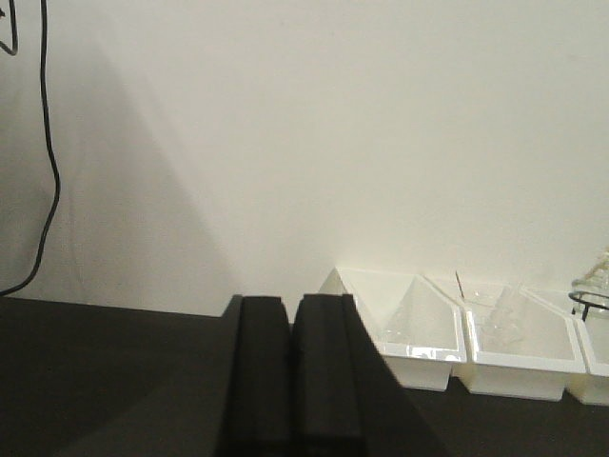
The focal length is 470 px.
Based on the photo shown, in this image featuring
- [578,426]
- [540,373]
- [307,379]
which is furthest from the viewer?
[540,373]

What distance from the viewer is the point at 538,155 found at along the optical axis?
2.723 feet

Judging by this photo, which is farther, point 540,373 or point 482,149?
point 482,149

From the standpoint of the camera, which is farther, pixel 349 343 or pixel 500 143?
pixel 500 143

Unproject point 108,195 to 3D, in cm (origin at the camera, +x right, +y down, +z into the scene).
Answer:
(-31.2, -2.3, 79.6)

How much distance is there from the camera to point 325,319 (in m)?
0.101

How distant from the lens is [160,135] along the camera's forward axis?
2.591ft

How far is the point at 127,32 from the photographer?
2.522ft

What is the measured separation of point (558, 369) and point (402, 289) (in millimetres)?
264

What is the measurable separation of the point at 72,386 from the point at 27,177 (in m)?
0.392

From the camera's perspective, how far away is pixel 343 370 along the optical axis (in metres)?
0.086

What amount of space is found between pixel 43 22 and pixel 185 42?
216mm

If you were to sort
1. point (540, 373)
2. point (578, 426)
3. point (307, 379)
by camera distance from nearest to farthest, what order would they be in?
point (307, 379) → point (578, 426) → point (540, 373)

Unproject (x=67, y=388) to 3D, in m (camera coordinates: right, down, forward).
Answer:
(-0.260, 0.207, 0.546)

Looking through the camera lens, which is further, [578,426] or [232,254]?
[232,254]

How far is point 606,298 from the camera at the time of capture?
70.8 centimetres

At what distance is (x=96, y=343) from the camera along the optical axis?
66.9 centimetres

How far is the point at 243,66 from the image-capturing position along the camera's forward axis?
2.577 ft

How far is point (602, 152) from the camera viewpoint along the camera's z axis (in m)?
0.835

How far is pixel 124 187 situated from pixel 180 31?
27.3 centimetres

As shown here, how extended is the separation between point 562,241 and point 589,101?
0.249m

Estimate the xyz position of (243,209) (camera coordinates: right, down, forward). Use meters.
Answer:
(-0.086, 0.001, 0.813)

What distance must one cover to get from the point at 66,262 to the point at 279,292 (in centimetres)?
36.7
